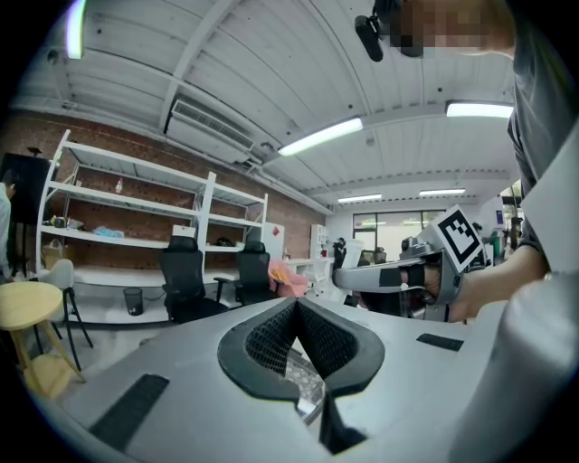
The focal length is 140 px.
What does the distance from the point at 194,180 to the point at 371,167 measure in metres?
3.087

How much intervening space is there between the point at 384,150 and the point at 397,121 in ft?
3.149

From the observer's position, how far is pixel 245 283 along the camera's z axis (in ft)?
5.498

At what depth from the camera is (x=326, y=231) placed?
16.007 ft

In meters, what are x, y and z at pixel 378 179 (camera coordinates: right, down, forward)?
(2.025, -1.199, 2.757)

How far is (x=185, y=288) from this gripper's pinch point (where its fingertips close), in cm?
157.2

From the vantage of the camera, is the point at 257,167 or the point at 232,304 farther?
the point at 257,167

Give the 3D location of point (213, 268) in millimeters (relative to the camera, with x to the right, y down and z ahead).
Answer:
(-1300, 627, 2079)

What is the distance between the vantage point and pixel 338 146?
202.6 centimetres

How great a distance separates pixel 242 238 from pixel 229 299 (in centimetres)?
114.4

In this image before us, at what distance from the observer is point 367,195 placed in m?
3.087

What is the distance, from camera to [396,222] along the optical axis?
13.025ft

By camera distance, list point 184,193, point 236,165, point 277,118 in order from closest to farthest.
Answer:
1. point 277,118
2. point 184,193
3. point 236,165

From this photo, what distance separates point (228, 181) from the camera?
2.326 metres

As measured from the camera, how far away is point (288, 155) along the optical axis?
1843 millimetres

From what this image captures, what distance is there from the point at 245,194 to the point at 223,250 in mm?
875

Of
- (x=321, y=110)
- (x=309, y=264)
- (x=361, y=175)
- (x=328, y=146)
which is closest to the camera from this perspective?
(x=321, y=110)

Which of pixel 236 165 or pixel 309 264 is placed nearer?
pixel 236 165

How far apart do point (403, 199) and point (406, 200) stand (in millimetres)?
127

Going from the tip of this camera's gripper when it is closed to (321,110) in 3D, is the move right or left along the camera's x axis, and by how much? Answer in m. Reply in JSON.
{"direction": "right", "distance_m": 0.372}

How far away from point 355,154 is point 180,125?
273.2 centimetres

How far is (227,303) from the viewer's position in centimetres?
169.2

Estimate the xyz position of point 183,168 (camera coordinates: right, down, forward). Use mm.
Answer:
(-1672, -966, 1683)

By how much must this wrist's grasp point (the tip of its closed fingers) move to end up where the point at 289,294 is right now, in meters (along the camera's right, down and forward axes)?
(-0.028, 0.816, 1.659)

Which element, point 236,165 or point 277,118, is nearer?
point 277,118

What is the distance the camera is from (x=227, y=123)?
4.812 ft

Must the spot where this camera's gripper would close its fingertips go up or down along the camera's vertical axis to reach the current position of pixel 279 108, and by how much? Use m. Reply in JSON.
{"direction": "up", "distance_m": 1.601}
